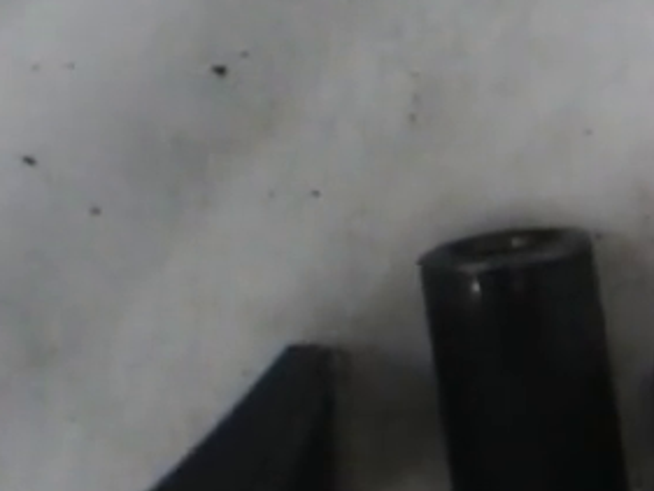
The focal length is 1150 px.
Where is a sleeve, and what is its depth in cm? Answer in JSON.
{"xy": [529, 410], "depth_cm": 11.5}
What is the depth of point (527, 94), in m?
0.128
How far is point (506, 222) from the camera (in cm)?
12.8
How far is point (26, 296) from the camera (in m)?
0.122
